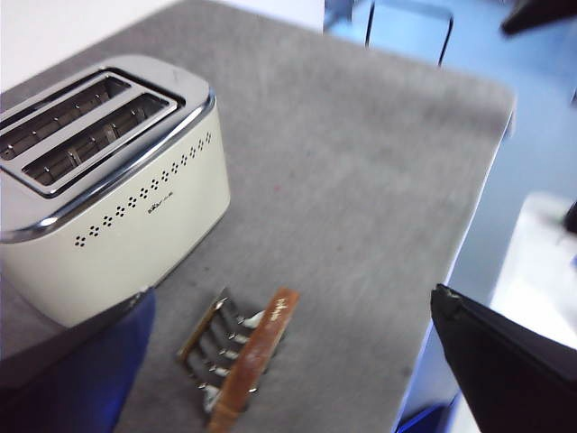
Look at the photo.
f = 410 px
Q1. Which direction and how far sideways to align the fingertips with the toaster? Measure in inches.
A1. 5.8 left

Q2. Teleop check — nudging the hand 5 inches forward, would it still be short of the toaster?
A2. Yes

